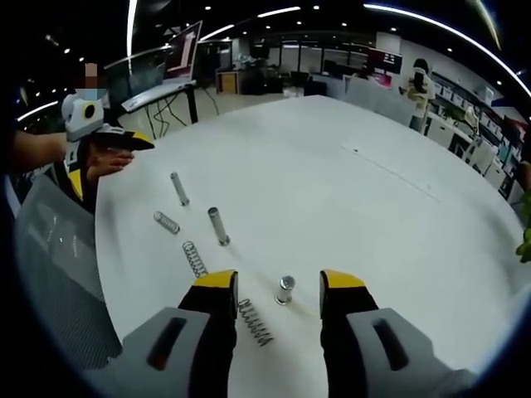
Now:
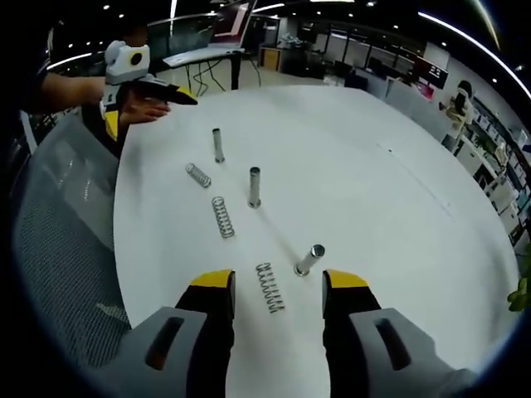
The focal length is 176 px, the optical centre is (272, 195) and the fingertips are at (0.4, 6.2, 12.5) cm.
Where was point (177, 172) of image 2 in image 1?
[147, 222]
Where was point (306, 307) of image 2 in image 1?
[294, 332]
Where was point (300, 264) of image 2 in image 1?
[279, 295]
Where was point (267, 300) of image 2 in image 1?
[254, 334]
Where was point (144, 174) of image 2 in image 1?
[119, 228]
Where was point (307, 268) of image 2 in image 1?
[287, 296]
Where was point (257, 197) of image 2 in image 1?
[225, 234]
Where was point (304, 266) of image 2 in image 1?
[283, 296]
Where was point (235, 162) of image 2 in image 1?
[199, 202]
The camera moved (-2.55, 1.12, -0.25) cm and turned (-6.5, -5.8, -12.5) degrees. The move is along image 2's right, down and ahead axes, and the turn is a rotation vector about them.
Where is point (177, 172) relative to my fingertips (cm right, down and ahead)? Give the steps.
Same point in image 1: (147, 222)
Lens distortion: too large to triangulate
Depth by eye: about 25.0 cm
Right of the camera: about -15.2 cm
Down from the camera: about -3.7 cm
From the fingertips = (right, down, depth) - fingertips = (-15.2, -3.7, 25.0) - (0.4, 6.2, 12.5) = (-15.6, -9.9, 12.5) cm
Between the fingers? no
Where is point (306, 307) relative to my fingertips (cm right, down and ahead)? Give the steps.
Same point in image 1: (294, 332)
Lens distortion: too large to triangulate
Depth by eye: about 14.7 cm
Right of the camera: about 3.4 cm
Down from the camera: about 11.1 cm
From the fingertips = (right, down, depth) - fingertips = (3.4, 11.1, 14.7) - (0.4, 6.2, 12.5) = (3.0, 4.9, 2.2) cm
Between the fingers? no
